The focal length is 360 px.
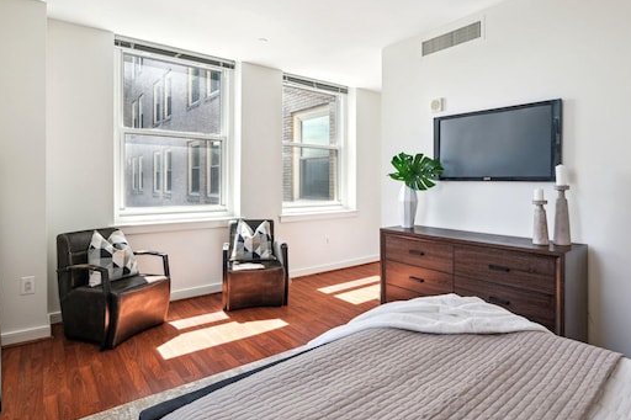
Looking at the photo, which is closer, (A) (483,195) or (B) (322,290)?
(A) (483,195)

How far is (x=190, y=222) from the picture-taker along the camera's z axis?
3.93 m

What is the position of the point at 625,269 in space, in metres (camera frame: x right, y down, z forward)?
(1.98, 0.38, 2.24)

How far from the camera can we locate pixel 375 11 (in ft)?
9.56

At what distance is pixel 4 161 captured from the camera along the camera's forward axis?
110 inches

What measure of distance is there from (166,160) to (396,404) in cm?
363

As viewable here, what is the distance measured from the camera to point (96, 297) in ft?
9.10

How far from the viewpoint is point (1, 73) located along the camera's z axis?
2740mm

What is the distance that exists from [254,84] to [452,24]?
2288 millimetres

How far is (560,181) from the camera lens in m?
2.34

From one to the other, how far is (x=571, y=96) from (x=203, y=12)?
291 centimetres

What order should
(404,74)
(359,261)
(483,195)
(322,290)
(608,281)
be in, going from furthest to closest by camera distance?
(359,261) > (322,290) > (404,74) > (483,195) > (608,281)

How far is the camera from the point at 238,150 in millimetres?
4261

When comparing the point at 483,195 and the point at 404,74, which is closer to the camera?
the point at 483,195

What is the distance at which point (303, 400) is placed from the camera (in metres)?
1.09

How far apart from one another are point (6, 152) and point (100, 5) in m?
1.34

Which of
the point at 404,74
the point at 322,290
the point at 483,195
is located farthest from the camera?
the point at 322,290

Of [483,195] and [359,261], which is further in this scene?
[359,261]

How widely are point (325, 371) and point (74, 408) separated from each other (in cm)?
170

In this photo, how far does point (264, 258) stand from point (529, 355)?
2.83 meters

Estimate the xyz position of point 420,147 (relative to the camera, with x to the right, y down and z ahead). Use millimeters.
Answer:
(1024, -612, 3420)

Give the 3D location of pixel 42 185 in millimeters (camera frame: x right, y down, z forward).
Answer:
(-2142, -202, 2932)

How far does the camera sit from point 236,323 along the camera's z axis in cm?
330
